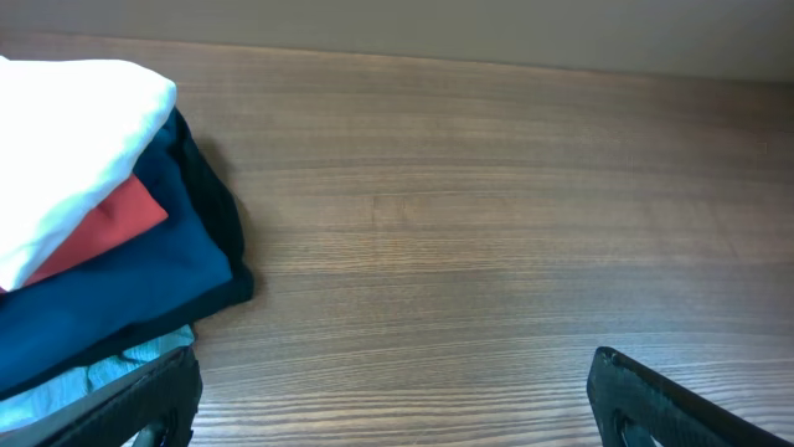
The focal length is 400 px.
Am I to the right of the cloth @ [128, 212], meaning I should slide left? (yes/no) yes
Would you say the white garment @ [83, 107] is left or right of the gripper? left
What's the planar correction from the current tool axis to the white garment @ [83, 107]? left 21.1 centimeters / up 2.5 centimeters
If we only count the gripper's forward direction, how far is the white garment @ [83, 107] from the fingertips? 20.4 centimeters
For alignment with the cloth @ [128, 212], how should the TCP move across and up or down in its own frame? left 18.6 centimeters / down 4.2 centimeters
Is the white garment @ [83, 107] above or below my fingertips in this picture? above
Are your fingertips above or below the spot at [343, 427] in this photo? above
